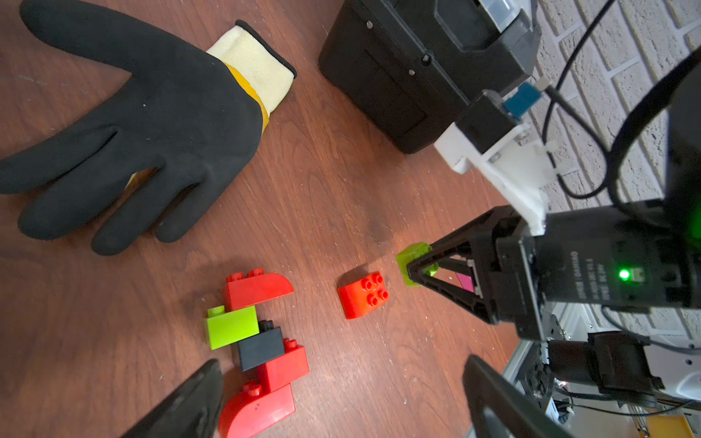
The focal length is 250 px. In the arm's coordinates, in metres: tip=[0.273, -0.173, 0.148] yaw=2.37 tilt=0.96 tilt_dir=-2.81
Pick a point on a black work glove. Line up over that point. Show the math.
Black work glove: pixel (183, 120)
Where the gripper would land: (267, 344)
Offset right in the image ≈ -0.081 m
Offset up in the image ≈ 0.162 m
Image right, in the arm's axes = (cos(yaw), sin(yaw)) = (cos(2.37), sin(2.37)) = (-0.717, 0.697)
Image up, in the arm's axes = (-sin(yaw), cos(yaw)) = (-0.697, -0.717)
Move = offset right * image right + offset up * image up = -0.081 * (-0.717, 0.697) + 0.162 * (-0.697, -0.717) = (-0.055, -0.173) m
New position = tip + move = (0.273, -0.173) + (-0.055, -0.173) = (0.218, -0.346) m
Distance to move = sqrt((-0.055)^2 + (-0.173)^2) = 0.182 m
Lined up already (within 0.02 m)? 0.182 >= 0.02, so no
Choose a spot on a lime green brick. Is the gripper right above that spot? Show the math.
Lime green brick: pixel (232, 326)
Where the gripper would land: (267, 344)
Offset right in the image ≈ -0.025 m
Offset up in the image ≈ 0.012 m
Image right, in the arm's axes = (cos(yaw), sin(yaw)) = (cos(2.37), sin(2.37)) = (-0.717, 0.697)
Image up, in the arm's axes = (-sin(yaw), cos(yaw)) = (-0.697, -0.717)
Move = offset right * image right + offset up * image up = -0.025 * (-0.717, 0.697) + 0.012 * (-0.697, -0.717) = (0.010, -0.026) m
New position = tip + move = (0.273, -0.173) + (0.010, -0.026) = (0.283, -0.199) m
Distance to move = sqrt(0.010^2 + (-0.026)^2) = 0.028 m
Lined up (within 0.02 m)? 0.028 >= 0.02, so no
